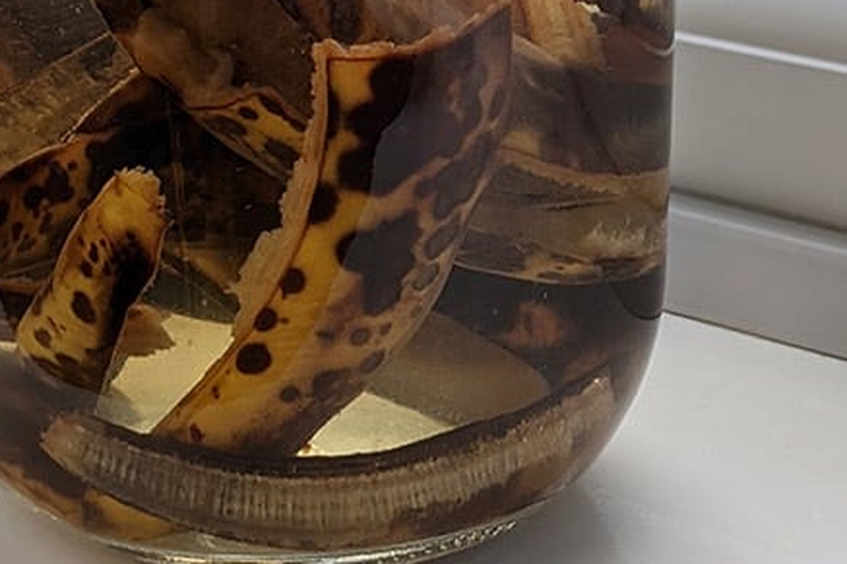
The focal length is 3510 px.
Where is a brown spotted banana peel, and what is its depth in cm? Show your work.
Position in the image: (332, 483)
Edge pixels: (74, 499), (596, 454)
Size in the image = sqrt((596 - 74)^2 + (499 - 454)^2) = 524 px
Physical size ≈ 7.6 cm
Distance = focal length * physical size / size in the image = 3510 * 7.6 / 524 = 50.9 cm
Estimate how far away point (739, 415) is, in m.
0.586
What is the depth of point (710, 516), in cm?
55.2
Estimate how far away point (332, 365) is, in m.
0.500
